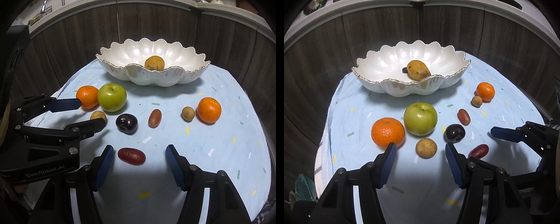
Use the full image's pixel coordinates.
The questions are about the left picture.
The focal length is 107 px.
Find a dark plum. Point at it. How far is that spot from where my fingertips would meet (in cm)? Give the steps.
Where the fingertips would meet: pixel (140, 147), depth: about 12.9 cm
Dark plum: pixel (126, 123), depth: about 13.6 cm
Forward = object depth - fingertip depth = 13.6 - 12.9 = 0.7 cm
Right of the fingertips: about -1.8 cm
Down from the fingertips: about -3.1 cm
Distance = sqrt(forward^2 + right^2 + down^2) = sqrt(0.7^2 + (-1.8)^2 + (-3.1)^2) = 3.7 cm
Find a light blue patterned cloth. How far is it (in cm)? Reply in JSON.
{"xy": [215, 155], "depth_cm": 11.7}
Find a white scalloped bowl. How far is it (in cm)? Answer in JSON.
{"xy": [172, 80], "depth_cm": 16.2}
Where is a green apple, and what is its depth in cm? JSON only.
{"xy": [112, 97], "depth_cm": 14.8}
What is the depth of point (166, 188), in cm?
9.8
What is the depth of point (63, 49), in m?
0.34
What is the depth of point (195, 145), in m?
0.13
